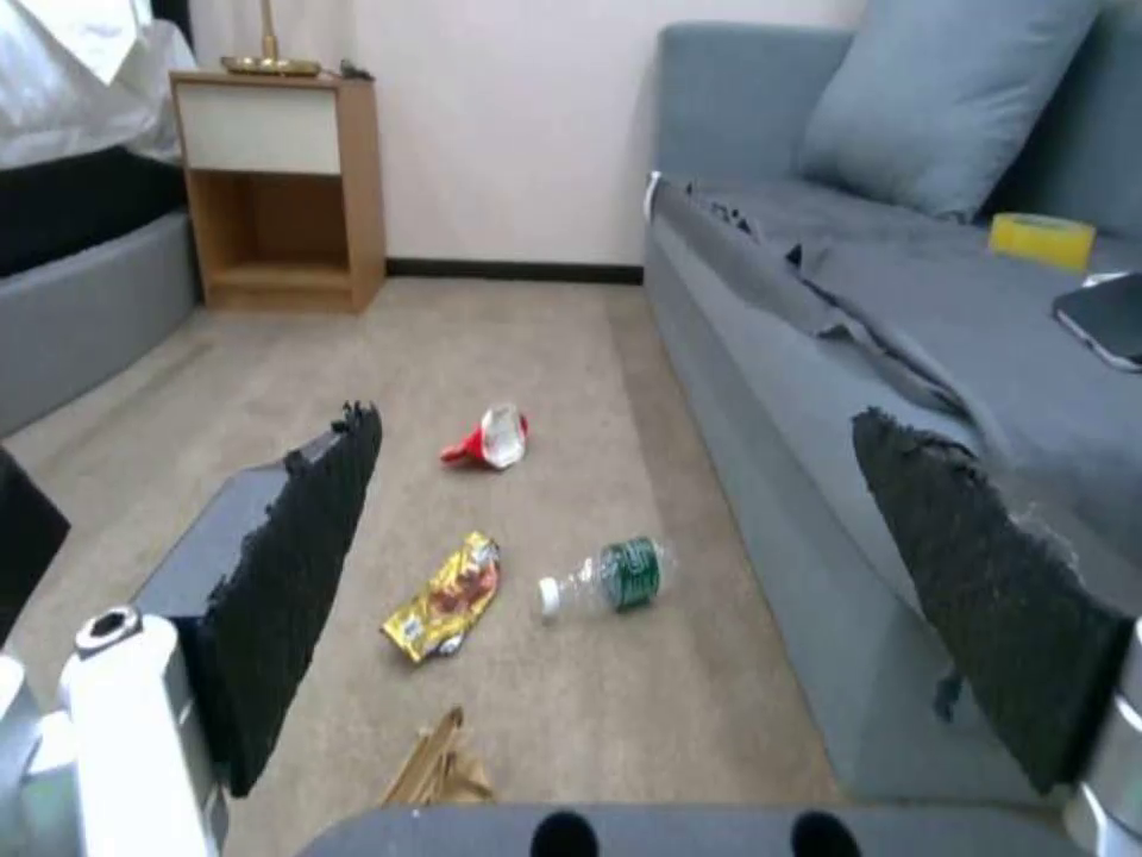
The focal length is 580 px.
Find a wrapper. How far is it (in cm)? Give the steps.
Position in the image: (444, 598)
Edges: (403, 653), (499, 553)
Size in pixels = √((499 − 403)² + (653 − 553)²) = 139 px
True size ≈ 16.8 cm
Depth = focal length × true size / size in pixels = 580 × 16.8 / 139 = 70.1 cm
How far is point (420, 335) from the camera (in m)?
1.454
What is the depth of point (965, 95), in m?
1.032
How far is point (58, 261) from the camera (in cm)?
109.9
